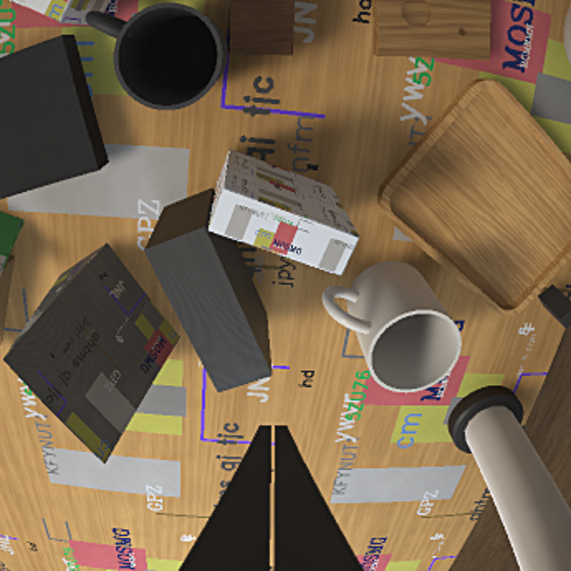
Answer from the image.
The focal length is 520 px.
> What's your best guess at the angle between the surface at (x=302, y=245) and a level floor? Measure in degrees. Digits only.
0
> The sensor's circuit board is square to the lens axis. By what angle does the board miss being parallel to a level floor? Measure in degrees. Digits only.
26
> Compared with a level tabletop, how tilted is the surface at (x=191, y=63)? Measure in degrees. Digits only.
0
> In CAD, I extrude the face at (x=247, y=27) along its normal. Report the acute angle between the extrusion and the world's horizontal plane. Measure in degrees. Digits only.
90
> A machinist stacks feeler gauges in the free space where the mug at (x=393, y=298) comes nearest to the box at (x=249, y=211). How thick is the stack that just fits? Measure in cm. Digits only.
5.0
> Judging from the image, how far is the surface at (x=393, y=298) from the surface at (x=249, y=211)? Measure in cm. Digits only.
15.6
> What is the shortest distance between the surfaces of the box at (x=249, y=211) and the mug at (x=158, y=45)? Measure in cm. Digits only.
5.2
